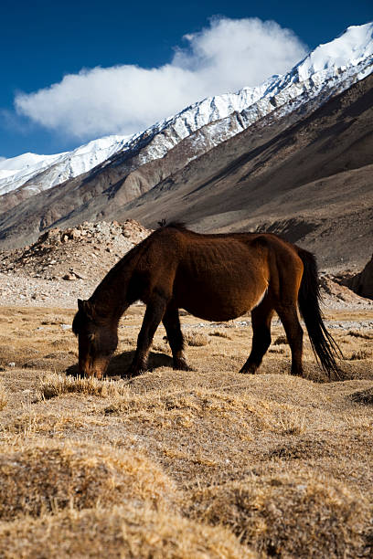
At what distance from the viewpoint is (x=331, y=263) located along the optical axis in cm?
6028

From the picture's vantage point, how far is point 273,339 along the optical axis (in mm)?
15773

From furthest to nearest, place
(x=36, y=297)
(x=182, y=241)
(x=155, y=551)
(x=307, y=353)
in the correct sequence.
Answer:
(x=36, y=297), (x=307, y=353), (x=182, y=241), (x=155, y=551)

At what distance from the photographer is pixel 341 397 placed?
25.3 feet

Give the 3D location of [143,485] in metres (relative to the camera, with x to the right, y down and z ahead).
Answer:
(-0.28, 1.33, 3.20)

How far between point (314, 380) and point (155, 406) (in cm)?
502

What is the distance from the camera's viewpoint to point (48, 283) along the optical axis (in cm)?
3394

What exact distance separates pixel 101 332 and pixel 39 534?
218 inches

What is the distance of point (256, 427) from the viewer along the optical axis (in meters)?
5.35

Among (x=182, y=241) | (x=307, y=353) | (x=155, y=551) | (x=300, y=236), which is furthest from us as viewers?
(x=300, y=236)

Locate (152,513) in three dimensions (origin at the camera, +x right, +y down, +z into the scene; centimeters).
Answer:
(-18, 123, 261)

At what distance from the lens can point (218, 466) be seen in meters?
4.12

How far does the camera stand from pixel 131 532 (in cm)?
232

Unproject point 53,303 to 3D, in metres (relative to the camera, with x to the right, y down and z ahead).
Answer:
(-8.23, 1.50, 30.62)

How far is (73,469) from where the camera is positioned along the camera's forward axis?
3.10 meters

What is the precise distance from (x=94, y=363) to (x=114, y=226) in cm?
3813

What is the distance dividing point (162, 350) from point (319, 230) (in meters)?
64.1

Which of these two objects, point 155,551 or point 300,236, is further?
point 300,236

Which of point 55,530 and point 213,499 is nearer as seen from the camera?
point 55,530

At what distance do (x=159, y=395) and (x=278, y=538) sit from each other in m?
3.54

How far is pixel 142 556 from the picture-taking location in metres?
2.17

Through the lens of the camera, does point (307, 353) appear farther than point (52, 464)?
Yes

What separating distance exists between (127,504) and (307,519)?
104 cm
